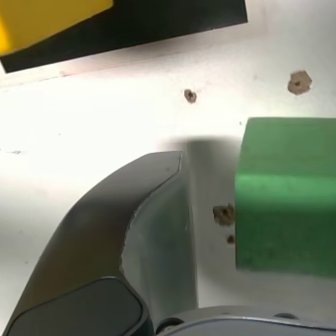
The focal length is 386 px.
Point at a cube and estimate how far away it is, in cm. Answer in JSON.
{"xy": [310, 197], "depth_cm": 10.7}
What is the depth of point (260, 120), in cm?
13.9
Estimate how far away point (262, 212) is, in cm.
11.4
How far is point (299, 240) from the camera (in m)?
0.12
